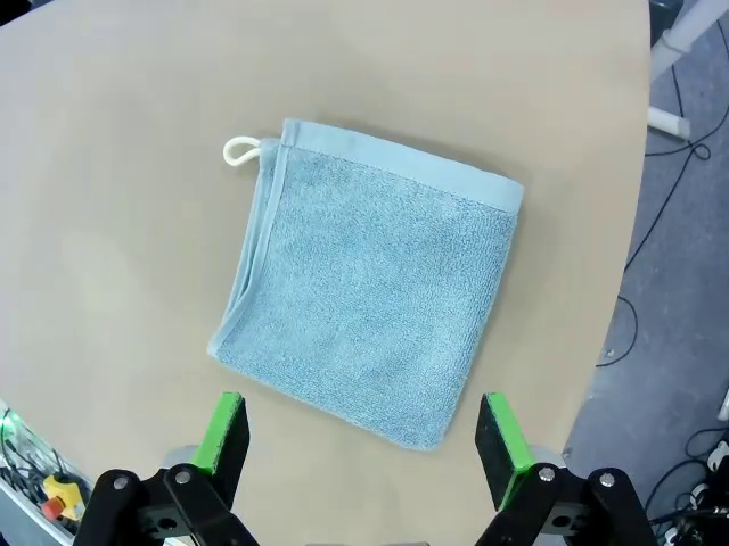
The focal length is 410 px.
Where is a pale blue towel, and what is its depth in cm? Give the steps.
Location: (378, 241)
Endpoints: (320, 407), (401, 145)
Size in the image = √((401 − 320)² + (407 − 145)²) = 274 px
True size ≈ 17.2 cm
Distance = focal length × true size / size in the image = 410 × 17.2 / 274 = 25.7 cm
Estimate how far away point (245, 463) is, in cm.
31.6
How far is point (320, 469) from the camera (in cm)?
29.8
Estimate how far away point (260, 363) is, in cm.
26.2
